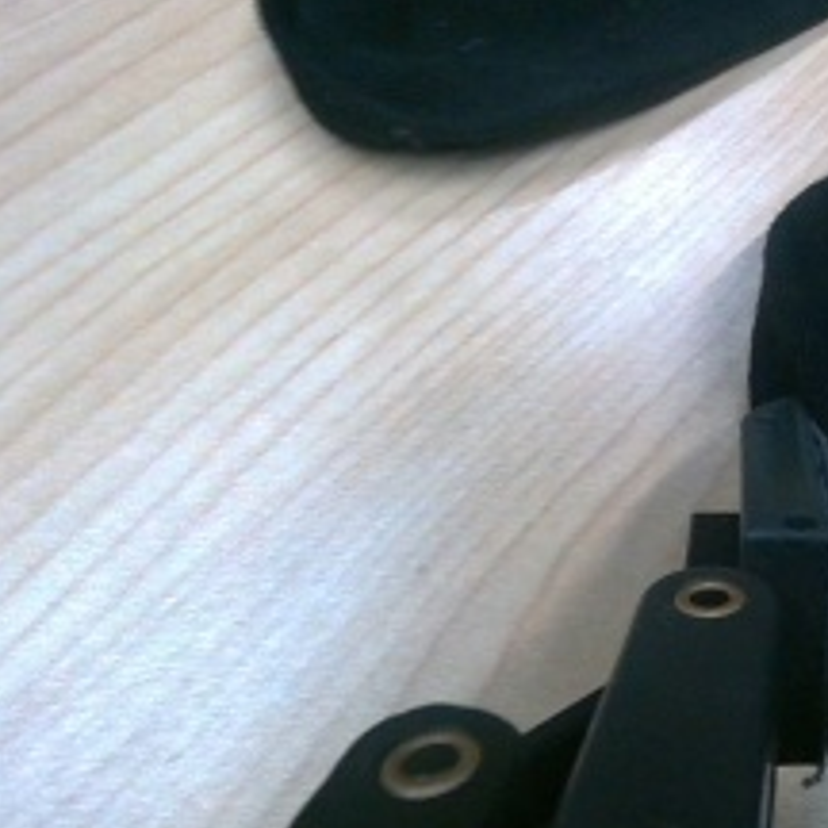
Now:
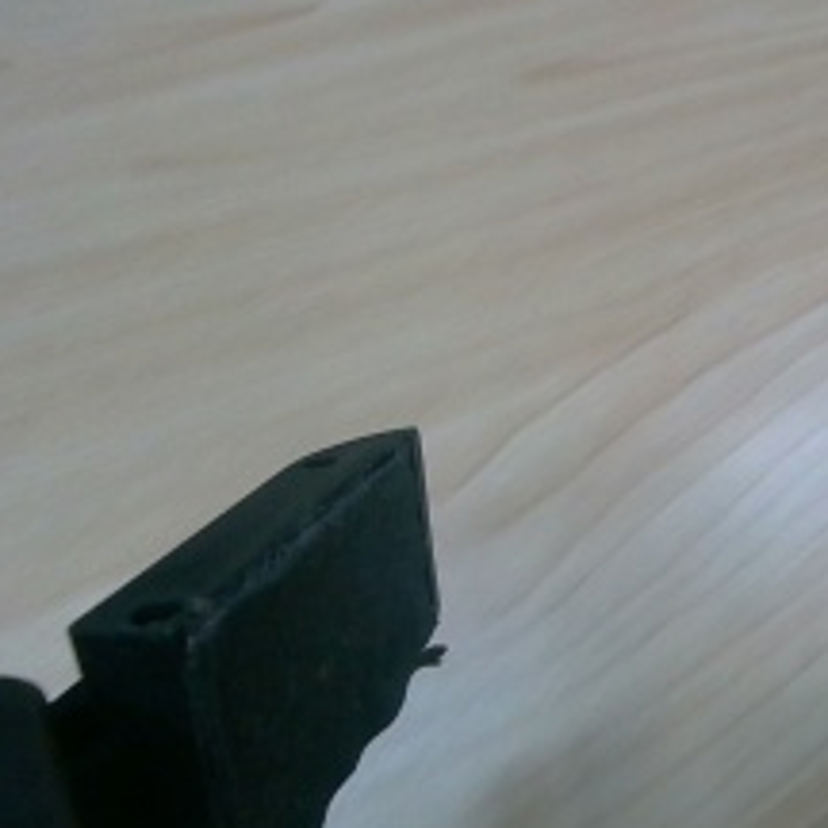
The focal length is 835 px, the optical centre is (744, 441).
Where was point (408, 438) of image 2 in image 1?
on the gripper
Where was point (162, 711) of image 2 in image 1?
on the gripper
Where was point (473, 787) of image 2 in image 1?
out of view
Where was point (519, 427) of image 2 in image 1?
out of view
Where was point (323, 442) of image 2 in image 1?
out of view
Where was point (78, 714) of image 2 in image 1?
on the gripper
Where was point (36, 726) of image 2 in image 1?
on the gripper
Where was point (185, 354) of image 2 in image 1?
out of view
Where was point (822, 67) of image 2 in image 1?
out of view
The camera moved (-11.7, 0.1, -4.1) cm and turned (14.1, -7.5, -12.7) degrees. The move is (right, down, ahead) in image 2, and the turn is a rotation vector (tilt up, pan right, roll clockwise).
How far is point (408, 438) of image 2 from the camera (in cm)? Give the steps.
In image 1: it moves with the camera, so can't triangulate
Depth ≈ 8.8 cm
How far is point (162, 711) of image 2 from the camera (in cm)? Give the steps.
In image 1: it moves with the camera, so can't triangulate
Depth ≈ 5.8 cm
